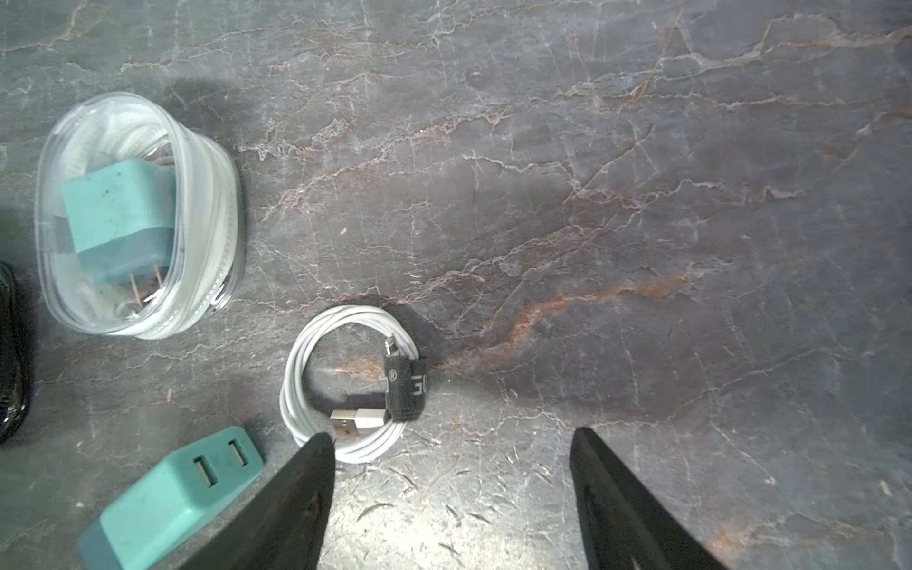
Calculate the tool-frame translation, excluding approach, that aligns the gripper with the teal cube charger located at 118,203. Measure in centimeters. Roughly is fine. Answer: left by 15, then up by 5
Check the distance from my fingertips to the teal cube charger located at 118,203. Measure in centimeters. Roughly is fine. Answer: 18
